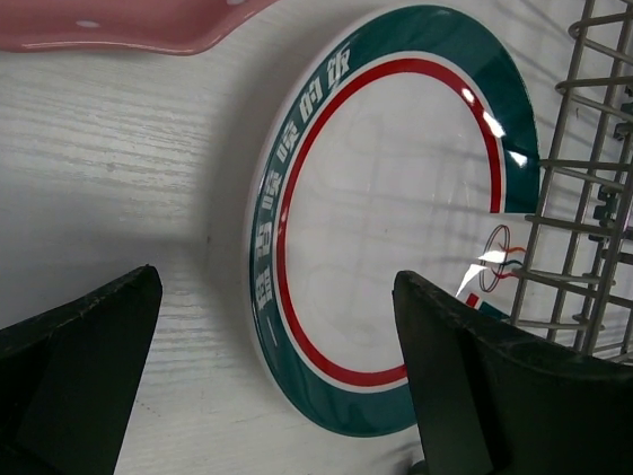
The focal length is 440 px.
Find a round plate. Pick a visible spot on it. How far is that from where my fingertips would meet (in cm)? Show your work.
Where the fingertips would meet: at (274, 278), depth ≈ 14.9 cm
Round plate: at (397, 165), depth ≈ 21.1 cm
Forward = object depth - fingertip depth = 21.1 - 14.9 = 6.2 cm
Right of the fingertips ≈ 5.6 cm
Down from the fingertips ≈ -4.7 cm
Total distance = sqrt(forward^2 + right^2 + down^2) = sqrt(6.2^2 + 5.6^2 + (-4.7)^2) = 9.6 cm
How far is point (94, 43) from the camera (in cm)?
11.3
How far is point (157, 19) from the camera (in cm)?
12.8
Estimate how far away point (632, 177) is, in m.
0.187
